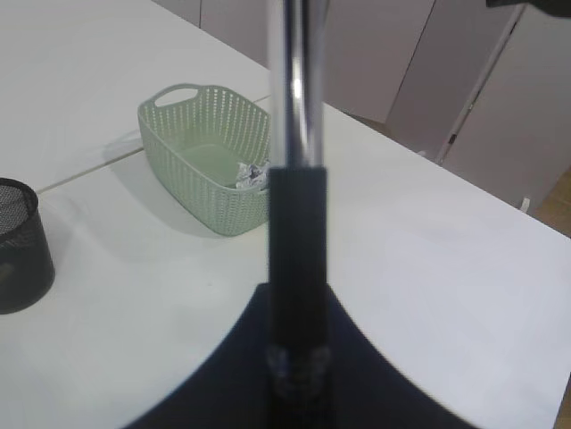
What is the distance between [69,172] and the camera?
1.886ft

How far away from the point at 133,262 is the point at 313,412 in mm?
457

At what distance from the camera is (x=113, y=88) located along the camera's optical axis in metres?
0.738

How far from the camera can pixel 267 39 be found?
158.1 centimetres

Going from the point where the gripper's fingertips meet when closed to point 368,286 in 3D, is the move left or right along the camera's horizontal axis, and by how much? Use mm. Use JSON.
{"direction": "right", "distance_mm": 96}

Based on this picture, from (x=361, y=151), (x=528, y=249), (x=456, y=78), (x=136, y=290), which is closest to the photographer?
(x=136, y=290)

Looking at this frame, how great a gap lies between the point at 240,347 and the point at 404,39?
2.003 m

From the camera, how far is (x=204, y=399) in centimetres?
6.8

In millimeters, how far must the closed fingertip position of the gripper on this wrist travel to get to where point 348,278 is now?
416

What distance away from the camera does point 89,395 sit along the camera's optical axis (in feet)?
1.249

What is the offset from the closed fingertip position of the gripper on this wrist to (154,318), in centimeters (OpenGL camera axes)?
(-13.4, -8.7, -32.3)

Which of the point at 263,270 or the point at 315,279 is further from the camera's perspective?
the point at 263,270

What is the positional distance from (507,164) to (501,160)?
2.7 centimetres

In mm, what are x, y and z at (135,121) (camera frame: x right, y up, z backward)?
(-233, 122, -681)

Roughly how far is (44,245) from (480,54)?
1.571 metres

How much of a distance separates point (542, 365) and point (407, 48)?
65.63 inches

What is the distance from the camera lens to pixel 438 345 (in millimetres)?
480

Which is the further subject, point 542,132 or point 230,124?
point 542,132

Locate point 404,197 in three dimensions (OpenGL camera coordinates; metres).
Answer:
(0.178, 0.003, -0.660)

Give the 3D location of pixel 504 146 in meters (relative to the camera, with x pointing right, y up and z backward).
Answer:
(0.832, 0.205, -1.684)

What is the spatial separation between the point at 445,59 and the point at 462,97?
172 mm

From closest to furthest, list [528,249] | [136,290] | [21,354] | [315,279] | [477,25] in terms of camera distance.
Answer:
[315,279]
[21,354]
[136,290]
[528,249]
[477,25]

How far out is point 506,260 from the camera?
59.8cm

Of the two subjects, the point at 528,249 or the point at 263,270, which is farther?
the point at 528,249

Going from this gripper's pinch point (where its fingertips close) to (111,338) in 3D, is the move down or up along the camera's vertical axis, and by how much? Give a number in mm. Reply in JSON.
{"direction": "down", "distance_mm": 100}

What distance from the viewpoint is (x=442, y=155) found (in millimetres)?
1851

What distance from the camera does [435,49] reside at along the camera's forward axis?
5.813ft
